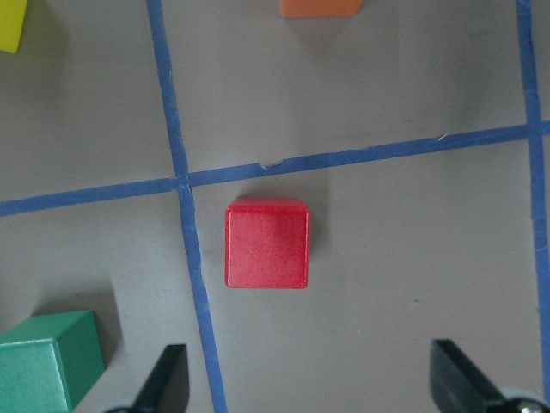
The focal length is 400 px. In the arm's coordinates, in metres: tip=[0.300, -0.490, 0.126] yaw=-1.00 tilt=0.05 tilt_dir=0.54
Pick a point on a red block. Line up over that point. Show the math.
Red block: pixel (266, 230)
Going straight down, the gripper lands at: (297, 295)
Error right in the picture ≈ -0.017 m
Error up in the picture ≈ 0.040 m
Picture right, in the arm's axes = (cos(yaw), sin(yaw)) = (cos(-1.00), sin(-1.00)) = (0.540, -0.841)
Picture up, in the arm's axes = (-sin(yaw), cos(yaw)) = (0.841, 0.540)
Move = error right × picture right + error up × picture up = -0.017 × (0.540, -0.841) + 0.040 × (0.841, 0.540) = (0.024, 0.036) m
Goal = tip + move = (0.300, -0.490) + (0.024, 0.036) = (0.324, -0.454) m
Length of the move = √(0.024² + 0.036²) = 0.043 m
Lined up already (within 0.02 m)? 0.043 ≥ 0.02, so no
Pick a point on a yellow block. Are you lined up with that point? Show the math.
Yellow block: pixel (9, 17)
Going straight down, the gripper lands at: (297, 295)
Error right in the picture ≈ -0.176 m
Error up in the picture ≈ 0.175 m
Picture right, in the arm's axes = (cos(yaw), sin(yaw)) = (cos(-1.00), sin(-1.00)) = (0.540, -0.841)
Picture up, in the arm's axes = (-sin(yaw), cos(yaw)) = (0.841, 0.540)
Move = error right × picture right + error up × picture up = -0.176 × (0.540, -0.841) + 0.175 × (0.841, 0.540) = (0.052, 0.243) m
Goal = tip + move = (0.300, -0.490) + (0.052, 0.243) = (0.352, -0.247) m
Length of the move = √(0.052² + 0.243²) = 0.249 m
Lined up (within 0.02 m)? 0.249 ≥ 0.02, so no
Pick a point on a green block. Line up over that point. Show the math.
Green block: pixel (50, 354)
Going straight down, the gripper lands at: (297, 295)
Error right in the picture ≈ -0.149 m
Error up in the picture ≈ -0.033 m
Picture right, in the arm's axes = (cos(yaw), sin(yaw)) = (cos(-1.00), sin(-1.00)) = (0.540, -0.841)
Picture up, in the arm's axes = (-sin(yaw), cos(yaw)) = (0.841, 0.540)
Move = error right × picture right + error up × picture up = -0.149 × (0.540, -0.841) + (-0.033) × (0.841, 0.540) = (-0.108, 0.107) m
Goal = tip + move = (0.300, -0.490) + (-0.108, 0.107) = (0.192, -0.383) m
Length of the move = √((-0.108)² + 0.107²) = 0.152 m
Lined up already (within 0.02 m)? 0.152 ≥ 0.02, so no
